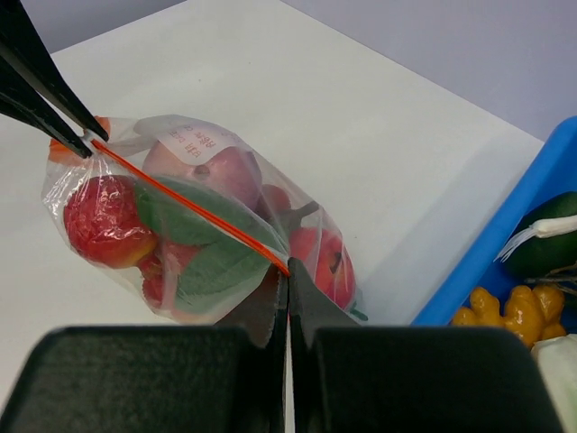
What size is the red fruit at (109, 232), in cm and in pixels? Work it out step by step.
Physical span ≈ 6.1 cm
Edges: (88, 180), (124, 267)
Span in pixels = √((124 - 88)² + (267 - 180)²) = 94 px
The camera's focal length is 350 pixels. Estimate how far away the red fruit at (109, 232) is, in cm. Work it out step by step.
Distance from the camera = focal length · physical span / span in pixels = 350 · 6.1 / 94 = 22.7 cm
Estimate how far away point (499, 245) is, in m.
0.263
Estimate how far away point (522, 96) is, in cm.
47.7
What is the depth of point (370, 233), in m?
0.413
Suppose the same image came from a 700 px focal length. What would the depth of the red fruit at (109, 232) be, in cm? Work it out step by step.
Distance from the camera = focal length · physical span / span in pixels = 700 · 6.1 / 94 = 45.4 cm
